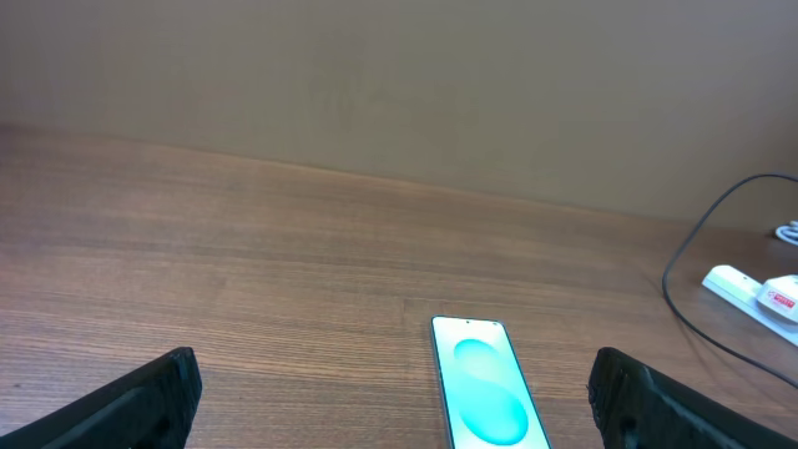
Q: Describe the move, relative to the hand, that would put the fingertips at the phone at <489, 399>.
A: Right 66mm / down 171mm / forward 137mm.
